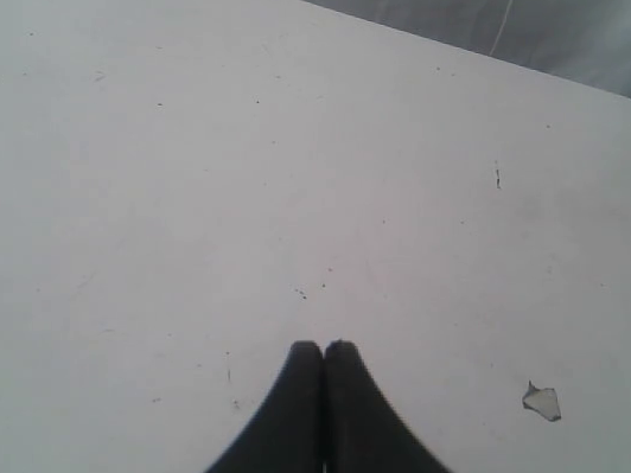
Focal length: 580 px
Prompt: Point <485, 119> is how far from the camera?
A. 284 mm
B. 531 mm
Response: B. 531 mm

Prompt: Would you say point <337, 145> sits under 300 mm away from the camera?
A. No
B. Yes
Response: A. No

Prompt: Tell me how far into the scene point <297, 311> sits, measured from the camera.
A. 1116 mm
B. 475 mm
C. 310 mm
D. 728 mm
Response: C. 310 mm

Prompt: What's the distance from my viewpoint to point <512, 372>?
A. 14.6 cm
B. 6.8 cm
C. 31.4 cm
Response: C. 31.4 cm

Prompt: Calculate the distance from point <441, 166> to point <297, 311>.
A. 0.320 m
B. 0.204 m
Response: B. 0.204 m

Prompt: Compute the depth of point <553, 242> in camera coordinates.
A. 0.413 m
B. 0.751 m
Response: A. 0.413 m

